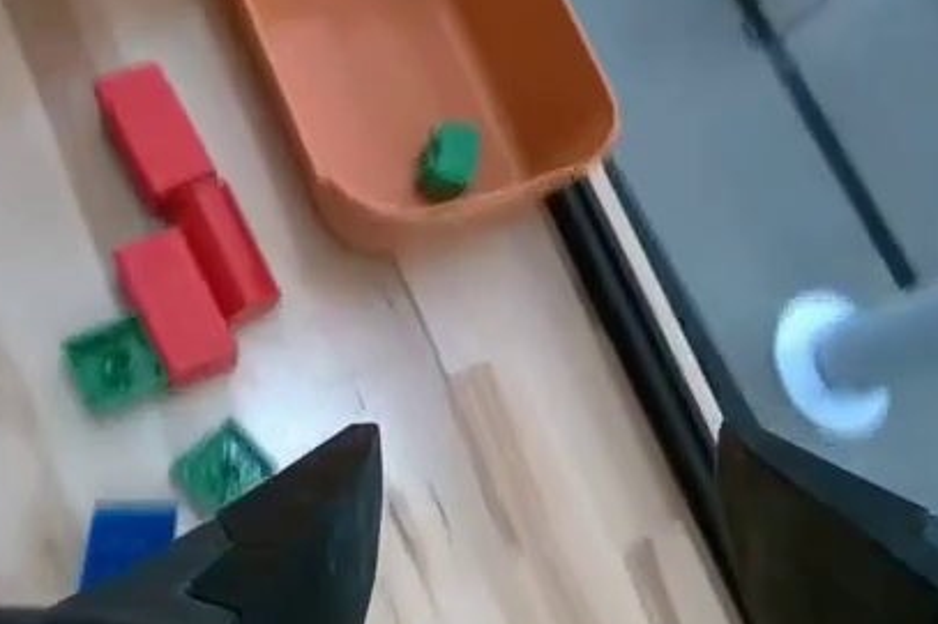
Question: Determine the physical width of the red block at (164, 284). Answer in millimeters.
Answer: That'd be about 27mm.

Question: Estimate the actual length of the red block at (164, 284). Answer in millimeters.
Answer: Somewhere around 64mm.

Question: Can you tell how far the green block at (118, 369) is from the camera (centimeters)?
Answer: The camera is 30.8cm from the green block at (118, 369).

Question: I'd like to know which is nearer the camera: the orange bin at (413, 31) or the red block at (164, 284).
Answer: The red block, I think.

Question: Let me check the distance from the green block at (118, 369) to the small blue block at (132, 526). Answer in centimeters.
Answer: roughly 6.4cm

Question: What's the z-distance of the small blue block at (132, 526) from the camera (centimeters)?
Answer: The small blue block at (132, 526) sits about 29.8cm away.

